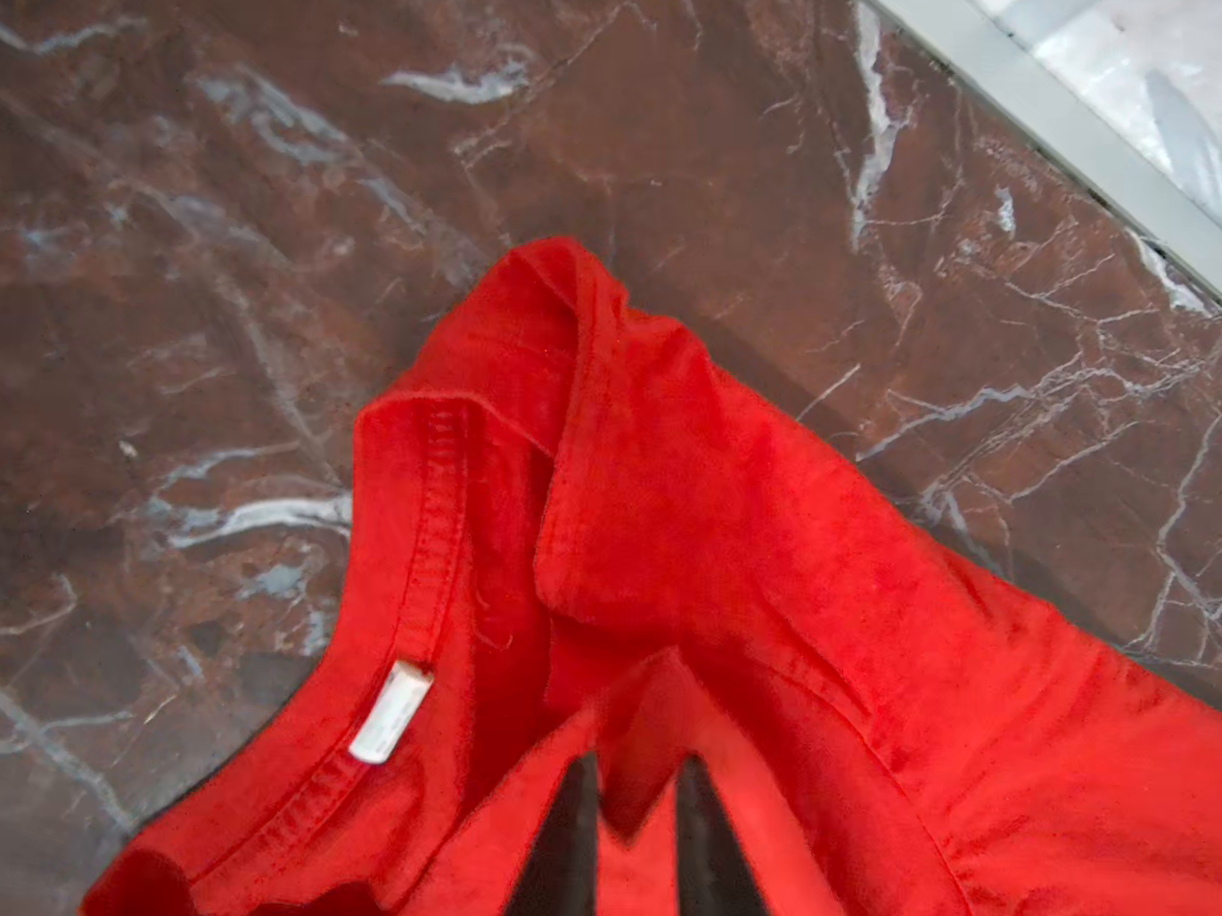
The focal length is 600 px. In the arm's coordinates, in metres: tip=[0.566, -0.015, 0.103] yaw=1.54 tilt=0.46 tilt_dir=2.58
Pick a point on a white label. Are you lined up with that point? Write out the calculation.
White label: at (404, 687)
Going straight down, the gripper lands at: (562, 621)
Error right in the picture ≈ -0.043 m
Error up in the picture ≈ -0.013 m
Picture right, in the arm's axes = (cos(yaw), sin(yaw)) = (cos(1.54), sin(1.54)) = (0.031, 1.000)
Picture up, in the arm's axes = (-sin(yaw), cos(yaw)) = (-1.000, 0.031)
Move = error right × picture right + error up × picture up = -0.043 × (0.031, 1.000) + (-0.013) × (-1.000, 0.031) = (0.012, -0.043) m
New position = tip + move = (0.566, -0.015) + (0.012, -0.043) = (0.578, -0.058) m
Distance to move = √(0.012² + (-0.043)²) = 0.045 m
Lined up (within 0.02 m)? 0.045 ≥ 0.02, so no
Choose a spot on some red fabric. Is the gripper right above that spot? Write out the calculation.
Red fabric: at (653, 587)
Going straight down, the gripper lands at: (562, 621)
Error right in the picture ≈ 0.027 m
Error up in the picture ≈ 0.008 m
Picture right, in the arm's axes = (cos(yaw), sin(yaw)) = (cos(1.54), sin(1.54)) = (0.031, 1.000)
Picture up, in the arm's axes = (-sin(yaw), cos(yaw)) = (-1.000, 0.031)
Move = error right × picture right + error up × picture up = 0.027 × (0.031, 1.000) + 0.008 × (-1.000, 0.031) = (-0.007, 0.027) m
New position = tip + move = (0.566, -0.015) + (-0.007, 0.027) = (0.559, 0.012) m
Distance to move = √((-0.007)² + 0.027²) = 0.028 m
Lined up (within 0.02 m)? 0.028 ≥ 0.02, so no
